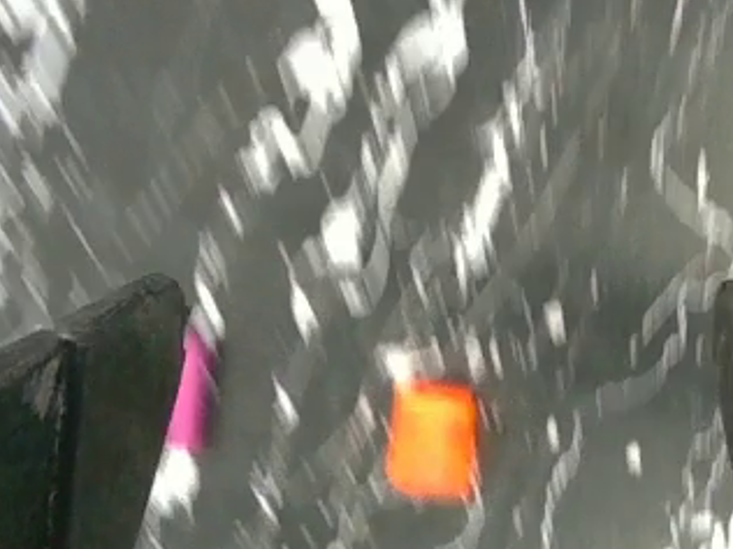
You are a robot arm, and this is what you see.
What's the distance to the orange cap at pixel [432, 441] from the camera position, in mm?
Approximately 323 millimetres
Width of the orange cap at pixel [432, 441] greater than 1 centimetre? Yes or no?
Yes
